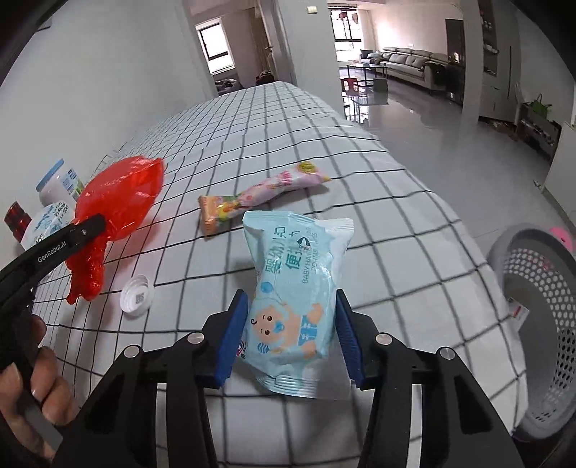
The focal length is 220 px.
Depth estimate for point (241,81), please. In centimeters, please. 417.6 cm
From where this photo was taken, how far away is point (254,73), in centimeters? 410.7 cm
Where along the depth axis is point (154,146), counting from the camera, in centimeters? 49.5 cm
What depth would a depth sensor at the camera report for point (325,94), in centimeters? 177.5 cm
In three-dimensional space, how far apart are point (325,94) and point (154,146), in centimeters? 190.5 cm
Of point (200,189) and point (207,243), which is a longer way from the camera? point (200,189)
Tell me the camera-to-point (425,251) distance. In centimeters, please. 14.7 cm
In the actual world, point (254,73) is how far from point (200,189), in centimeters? 565.4 cm
